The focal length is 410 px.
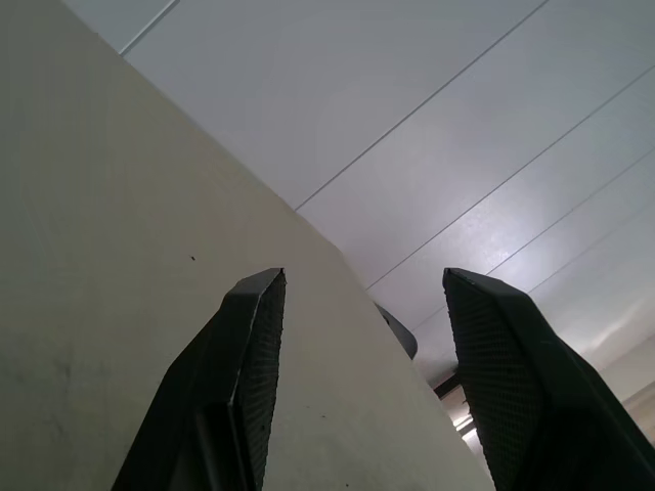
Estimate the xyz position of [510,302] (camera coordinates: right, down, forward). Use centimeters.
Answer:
(3.5, 1.1, 7.6)

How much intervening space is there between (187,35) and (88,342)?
50.1 centimetres

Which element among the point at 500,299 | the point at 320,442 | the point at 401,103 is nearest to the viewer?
the point at 500,299

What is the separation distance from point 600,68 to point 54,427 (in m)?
1.12

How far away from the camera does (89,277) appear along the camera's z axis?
0.16 m

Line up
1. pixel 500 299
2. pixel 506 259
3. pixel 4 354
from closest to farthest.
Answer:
pixel 500 299 → pixel 4 354 → pixel 506 259

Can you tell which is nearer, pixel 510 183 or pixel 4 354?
pixel 4 354

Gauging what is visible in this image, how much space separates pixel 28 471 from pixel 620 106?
3.917ft

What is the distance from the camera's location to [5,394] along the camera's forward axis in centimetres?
10.1

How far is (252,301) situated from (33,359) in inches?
3.24

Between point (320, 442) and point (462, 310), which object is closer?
point (462, 310)

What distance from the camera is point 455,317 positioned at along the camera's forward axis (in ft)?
0.32

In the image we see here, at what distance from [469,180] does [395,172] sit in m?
0.22

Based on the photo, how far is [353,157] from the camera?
2.610 ft

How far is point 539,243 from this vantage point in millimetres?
1132

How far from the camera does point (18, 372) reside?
0.353 feet

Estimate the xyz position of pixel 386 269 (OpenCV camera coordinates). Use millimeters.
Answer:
(154, 60, 1072)

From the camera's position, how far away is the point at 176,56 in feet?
1.73

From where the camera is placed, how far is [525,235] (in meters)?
1.12

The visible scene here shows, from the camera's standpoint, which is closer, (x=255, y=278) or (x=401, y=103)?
(x=255, y=278)

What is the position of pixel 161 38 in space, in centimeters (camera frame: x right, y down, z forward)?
(-21.3, -26.6, 50.4)

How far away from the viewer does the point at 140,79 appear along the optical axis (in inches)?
19.25

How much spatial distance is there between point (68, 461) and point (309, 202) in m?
0.73
